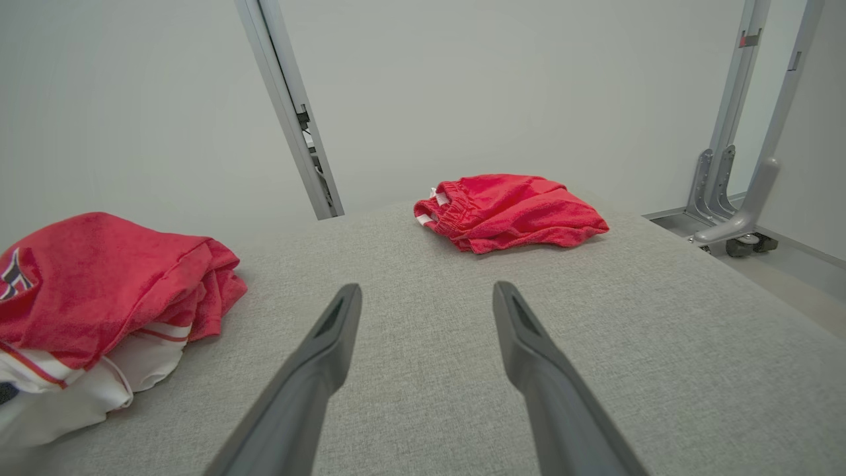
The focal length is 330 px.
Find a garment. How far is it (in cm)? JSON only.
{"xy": [498, 212], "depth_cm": 32.7}
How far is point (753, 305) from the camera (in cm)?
22.8
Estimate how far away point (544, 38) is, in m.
0.687
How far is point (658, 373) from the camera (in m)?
0.194
